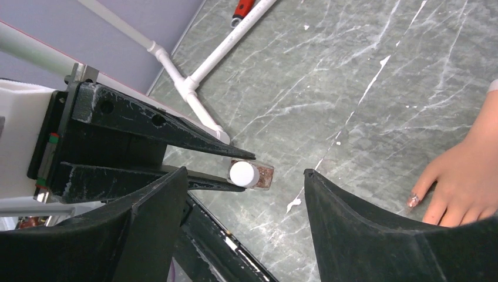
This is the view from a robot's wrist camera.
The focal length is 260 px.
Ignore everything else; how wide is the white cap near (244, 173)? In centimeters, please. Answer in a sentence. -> The real width of the white cap near (244, 173) is roughly 1.9 cm.
